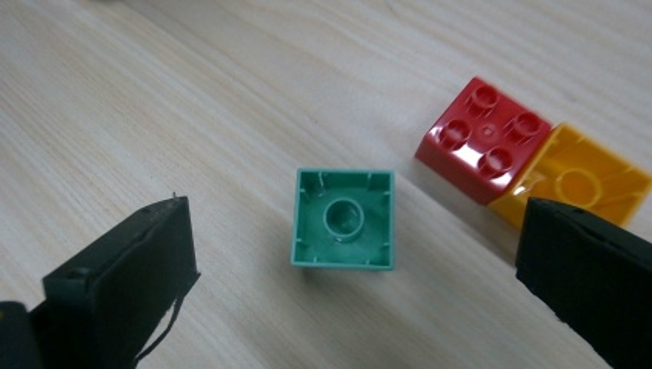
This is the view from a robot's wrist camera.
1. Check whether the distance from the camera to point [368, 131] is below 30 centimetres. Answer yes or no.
yes
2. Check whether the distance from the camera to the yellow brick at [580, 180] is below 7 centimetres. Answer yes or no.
no
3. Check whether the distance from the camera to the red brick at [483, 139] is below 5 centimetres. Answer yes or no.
no
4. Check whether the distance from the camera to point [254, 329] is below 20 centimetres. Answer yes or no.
yes
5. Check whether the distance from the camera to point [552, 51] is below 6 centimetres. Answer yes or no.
no
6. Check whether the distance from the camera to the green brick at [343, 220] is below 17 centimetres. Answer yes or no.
yes
